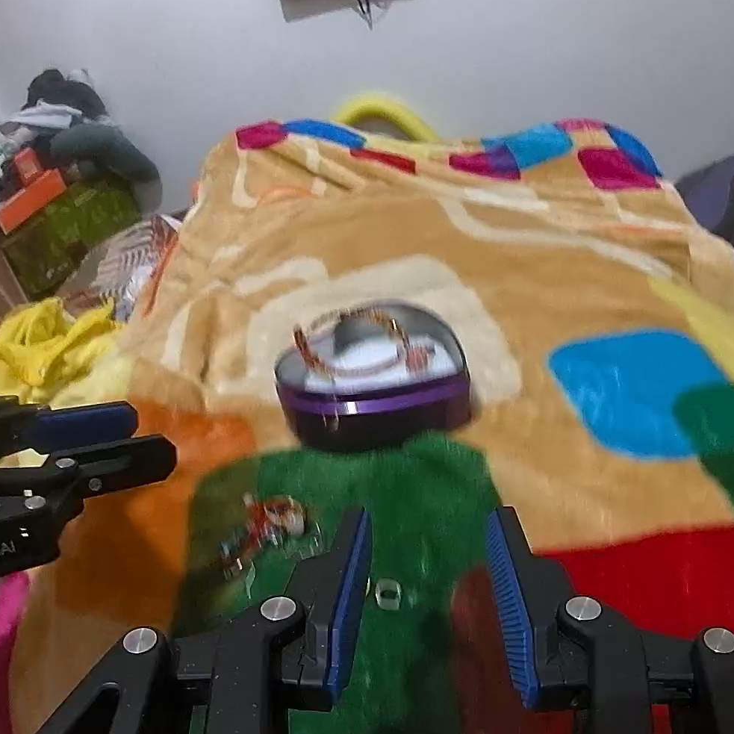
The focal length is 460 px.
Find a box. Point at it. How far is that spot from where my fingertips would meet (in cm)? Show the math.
Where the fingertips would meet: at (426, 535), depth ≈ 12.9 cm
Box: at (374, 410), depth ≈ 21.5 cm
Forward = object depth − fingertip depth = 21.5 − 12.9 = 8.6 cm
Right of the fingertips ≈ -2.4 cm
Down from the fingertips ≈ -3.6 cm
Total distance = √(forward² + right² + down²) = √(8.6² + (-2.4)² + (-3.6)²) = 9.6 cm
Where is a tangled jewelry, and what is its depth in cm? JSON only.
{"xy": [270, 520], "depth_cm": 20.7}
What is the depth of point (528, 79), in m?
1.102
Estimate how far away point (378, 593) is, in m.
0.176
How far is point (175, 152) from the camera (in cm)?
136.2
